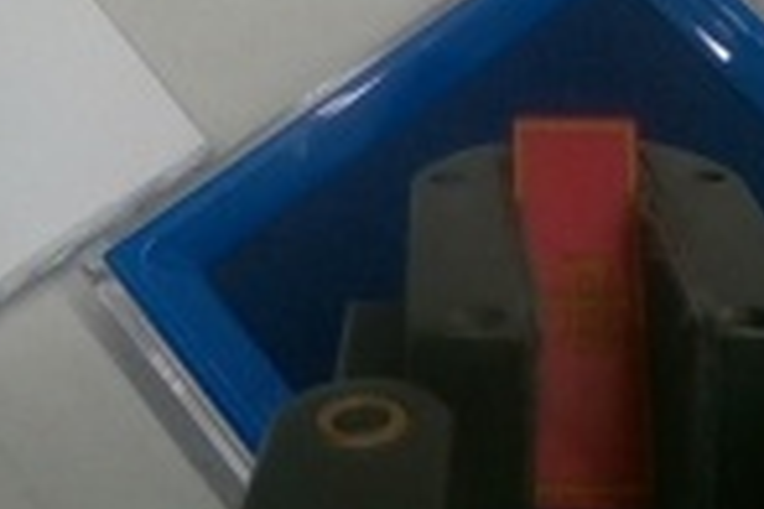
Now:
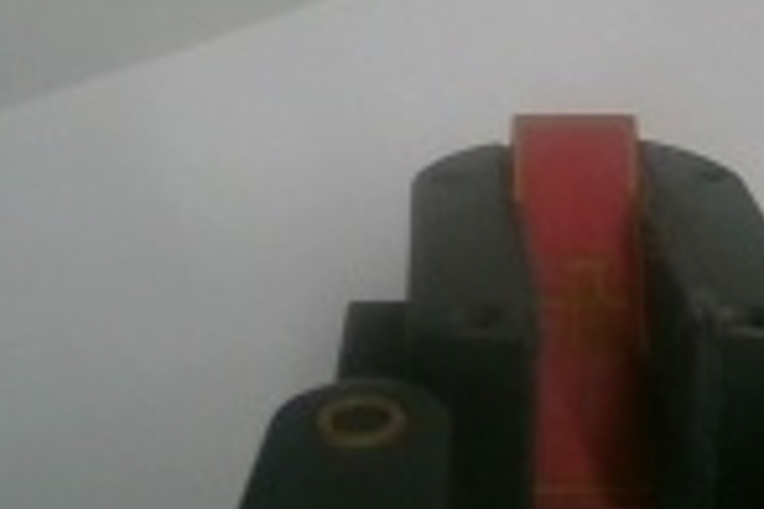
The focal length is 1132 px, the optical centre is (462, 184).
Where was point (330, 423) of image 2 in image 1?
on the gripper
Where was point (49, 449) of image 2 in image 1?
out of view
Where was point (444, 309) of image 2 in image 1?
on the gripper
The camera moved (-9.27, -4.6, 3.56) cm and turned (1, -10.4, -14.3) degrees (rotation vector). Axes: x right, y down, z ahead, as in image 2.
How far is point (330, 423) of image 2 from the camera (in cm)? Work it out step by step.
Match in image 1: it moves with the camera, so can't triangulate
Depth by eye: about 7.2 cm
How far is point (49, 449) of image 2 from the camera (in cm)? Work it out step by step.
Match in image 1: out of view, so can't triangulate
Depth by eye: about 12.6 cm
